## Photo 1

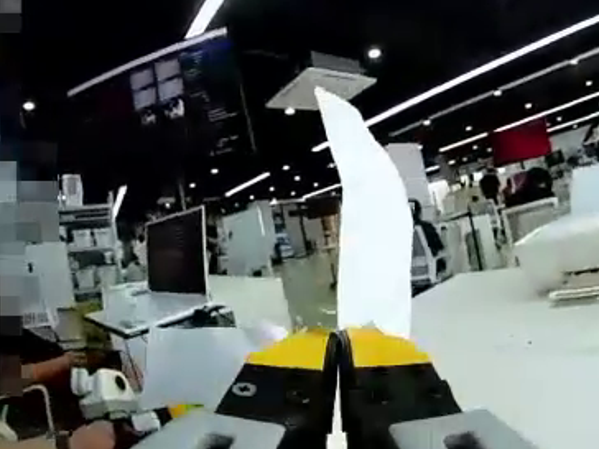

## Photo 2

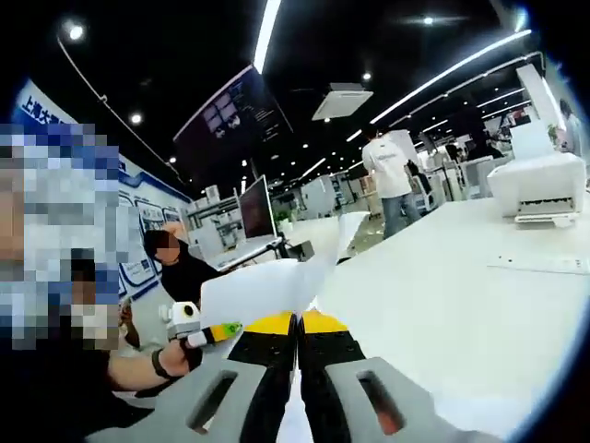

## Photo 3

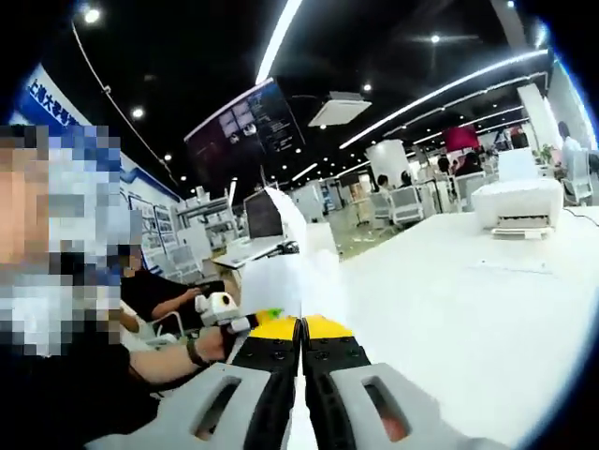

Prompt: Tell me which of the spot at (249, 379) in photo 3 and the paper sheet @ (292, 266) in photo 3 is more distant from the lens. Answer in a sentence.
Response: From the camera's viewpoint, the farther of the spot at (249, 379) in photo 3 and the paper sheet @ (292, 266) in photo 3 is the paper sheet @ (292, 266) in photo 3.

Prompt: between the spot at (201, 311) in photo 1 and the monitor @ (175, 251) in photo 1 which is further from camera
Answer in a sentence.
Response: Of the spot at (201, 311) in photo 1 and the monitor @ (175, 251) in photo 1, the more distant from the viewpoint is the monitor @ (175, 251) in photo 1.

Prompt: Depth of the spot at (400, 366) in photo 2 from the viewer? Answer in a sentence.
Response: The camera's distance to the spot at (400, 366) in photo 2 comes out to 0.167 m.

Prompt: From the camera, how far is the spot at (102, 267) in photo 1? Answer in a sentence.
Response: In camera coordinates, the spot at (102, 267) in photo 1 has a depth of 4.136 m.

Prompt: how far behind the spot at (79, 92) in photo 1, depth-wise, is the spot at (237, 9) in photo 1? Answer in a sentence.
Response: Subtracting the depth of the spot at (79, 92) in photo 1 from that of the spot at (237, 9) in photo 1 gives 1.511 m.

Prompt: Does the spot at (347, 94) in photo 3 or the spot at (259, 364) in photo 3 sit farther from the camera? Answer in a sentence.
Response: As for the spot at (347, 94) in photo 3 and the spot at (259, 364) in photo 3, the farther away is the spot at (347, 94) in photo 3.

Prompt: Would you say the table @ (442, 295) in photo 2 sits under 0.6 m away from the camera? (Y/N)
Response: Y

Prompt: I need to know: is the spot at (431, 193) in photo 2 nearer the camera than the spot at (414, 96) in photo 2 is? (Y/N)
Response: Y

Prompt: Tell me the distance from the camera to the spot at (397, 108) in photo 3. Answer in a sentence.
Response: The scene depth at the spot at (397, 108) in photo 3 is 3.417 m.

